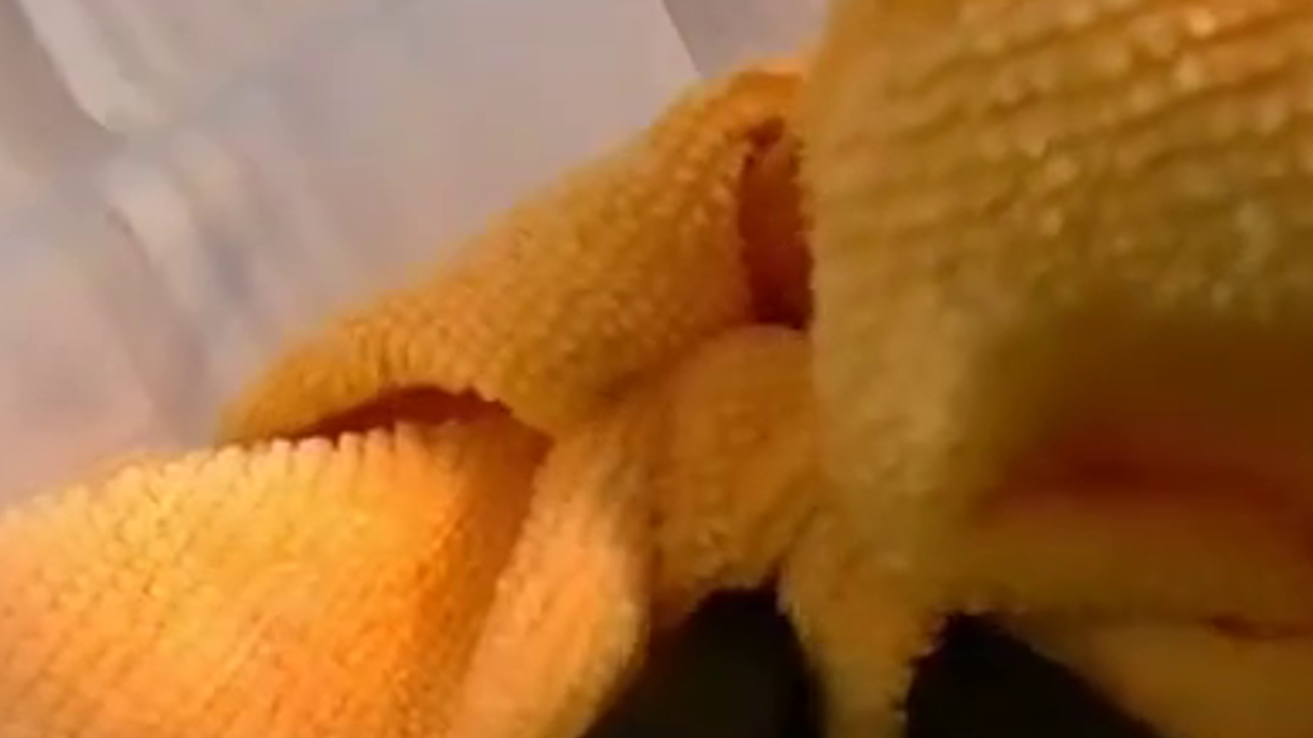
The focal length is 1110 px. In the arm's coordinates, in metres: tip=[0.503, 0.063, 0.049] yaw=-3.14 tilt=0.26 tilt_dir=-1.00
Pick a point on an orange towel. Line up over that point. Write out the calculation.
Orange towel: pixel (1192, 314)
Where the gripper would land: (849, 489)
Error right in the picture ≈ 0.026 m
Error up in the picture ≈ 0.029 m
Picture right, in the arm's axes = (cos(yaw), sin(yaw)) = (cos(-3.14), sin(-3.14)) = (-1.000, -0.002)
Picture up, in the arm's axes = (-sin(yaw), cos(yaw)) = (0.002, -1.000)
Move = error right · picture right + error up · picture up = 0.026 · (-1.000, -0.002) + 0.029 · (0.002, -1.000) = (-0.026, -0.029) m
New position = tip + move = (0.503, 0.063) + (-0.026, -0.029) = (0.477, 0.034) m
Length of the move = √((-0.026)² + (-0.029)²) = 0.039 m
Lined up already (within 0.02 m)? 0.039 ≥ 0.02, so no
